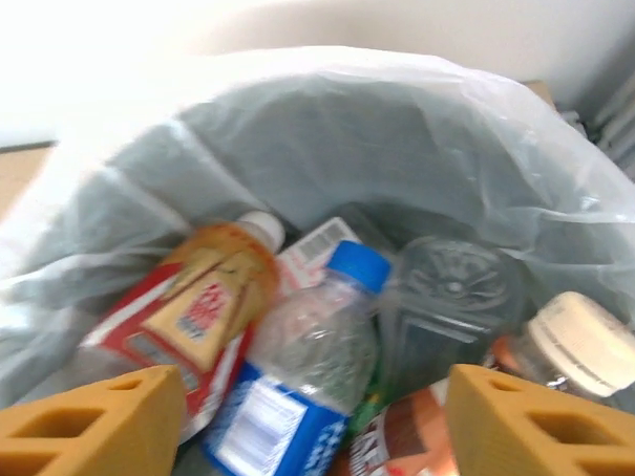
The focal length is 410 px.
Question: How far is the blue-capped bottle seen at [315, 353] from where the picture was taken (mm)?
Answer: 176mm.

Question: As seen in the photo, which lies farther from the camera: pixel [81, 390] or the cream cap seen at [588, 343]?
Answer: The cream cap seen at [588, 343].

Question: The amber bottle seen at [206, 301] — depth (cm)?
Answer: 18.0cm.

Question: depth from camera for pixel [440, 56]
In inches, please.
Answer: 17.7in.

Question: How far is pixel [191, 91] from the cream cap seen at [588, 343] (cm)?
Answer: 17.5cm.

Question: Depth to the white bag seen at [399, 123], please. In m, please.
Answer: 0.184m.

